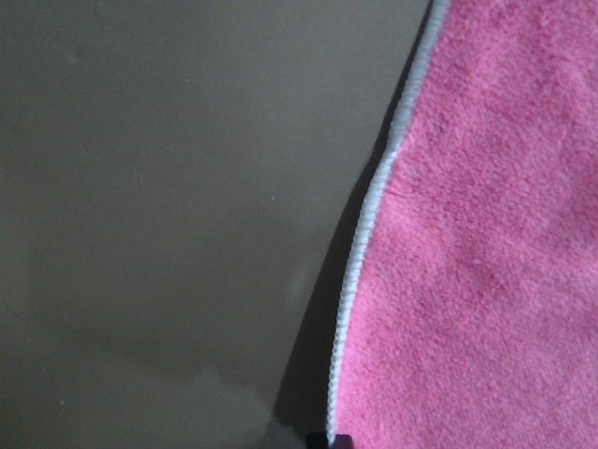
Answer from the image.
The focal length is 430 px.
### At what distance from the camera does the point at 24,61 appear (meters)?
0.155

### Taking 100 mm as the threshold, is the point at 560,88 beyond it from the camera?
Yes.

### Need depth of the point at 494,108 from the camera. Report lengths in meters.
0.172

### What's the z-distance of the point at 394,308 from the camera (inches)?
6.8

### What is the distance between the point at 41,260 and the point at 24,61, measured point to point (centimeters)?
7.2

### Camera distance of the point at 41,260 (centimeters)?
16.0

